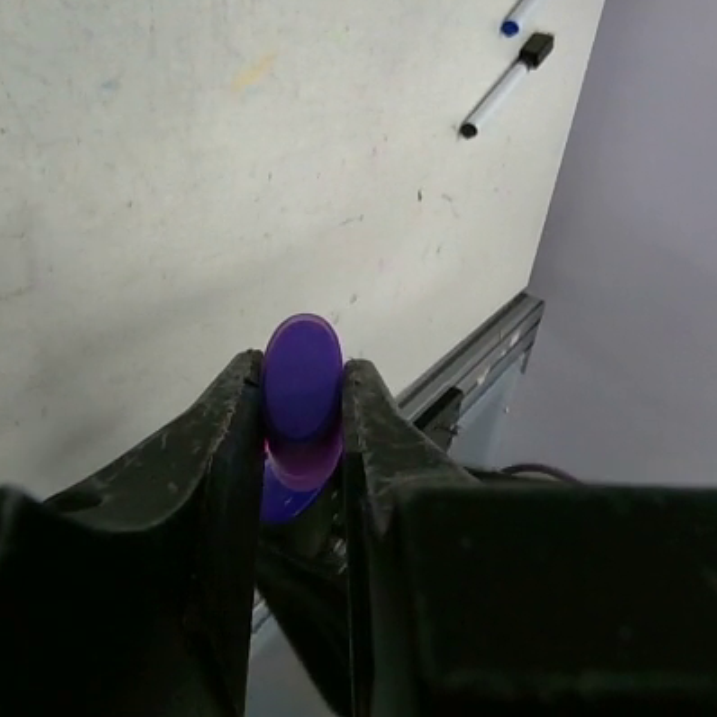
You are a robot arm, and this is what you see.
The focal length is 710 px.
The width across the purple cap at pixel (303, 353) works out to 0.014 m.
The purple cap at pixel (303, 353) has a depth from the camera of 0.131 m.
